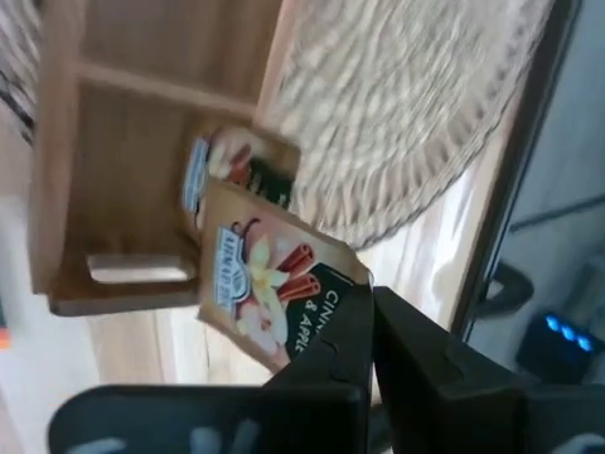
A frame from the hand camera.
Quick check: how far is the point at [548, 237] from the point at [259, 346]? Report lengths in millimeters. Roughly is fine.
Answer:
2877 mm
How do the point at [194, 336] and the point at [259, 346] compare, which is closer to the camera?
Answer:
the point at [259, 346]
What's the distance to the point at [298, 206] from the camera position? Report lengths in millimeters. Roughly is fine.
Answer:
269 mm
Tell me the distance from the camera to the point at [487, 28]. Report lengths in millimeters. Roughly is fine.
Answer:
288 mm
How far from the camera would you say the point at [412, 280] is? Report lengths in millimeters. Roughly is fine.
Answer:
386 mm
Tell me the distance from the viewpoint to the point at [227, 202]. Report lengths in millimeters. Roughly is fine.
Answer:
150 mm
What's the z-distance of the point at [548, 237] from the camera? Report lengths in millimeters. Roughly is fine.
Answer:
2527 mm
